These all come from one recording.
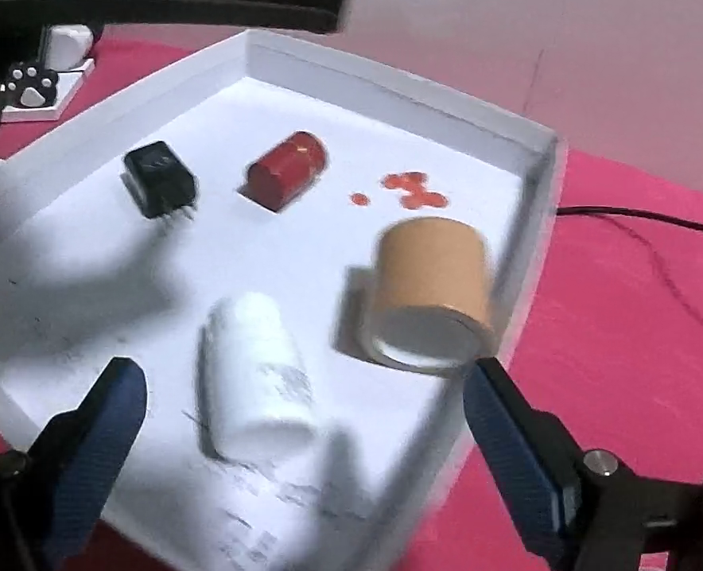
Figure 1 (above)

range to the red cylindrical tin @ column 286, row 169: 9.8 inches.
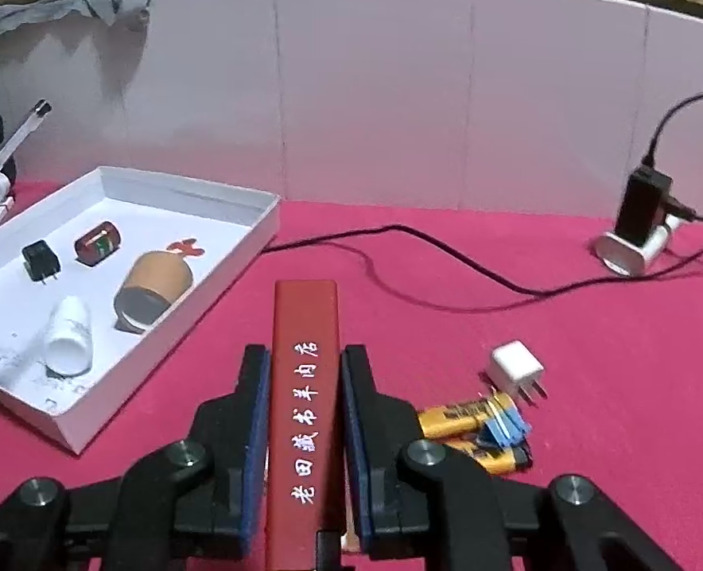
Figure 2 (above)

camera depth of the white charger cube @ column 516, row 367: 12.0 inches.
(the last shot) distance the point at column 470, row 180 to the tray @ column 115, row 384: 15.8 inches.
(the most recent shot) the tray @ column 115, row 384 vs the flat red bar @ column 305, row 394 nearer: The flat red bar.
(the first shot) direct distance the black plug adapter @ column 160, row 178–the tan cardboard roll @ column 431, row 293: 6.1 inches.
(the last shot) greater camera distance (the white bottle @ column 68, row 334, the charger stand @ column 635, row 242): The charger stand.
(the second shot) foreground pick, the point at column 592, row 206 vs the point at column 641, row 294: The point at column 641, row 294.
